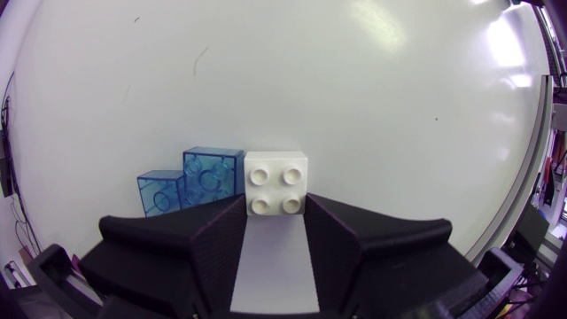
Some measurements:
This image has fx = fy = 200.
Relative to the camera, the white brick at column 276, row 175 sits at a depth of 4.0 in.
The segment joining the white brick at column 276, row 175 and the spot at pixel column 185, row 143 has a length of 2.5 in.
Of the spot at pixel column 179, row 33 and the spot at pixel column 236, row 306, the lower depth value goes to the spot at pixel column 179, row 33.
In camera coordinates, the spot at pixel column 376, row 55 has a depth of 4.2 in.
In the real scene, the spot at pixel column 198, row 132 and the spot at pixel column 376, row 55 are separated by 4.8 in, point to point.
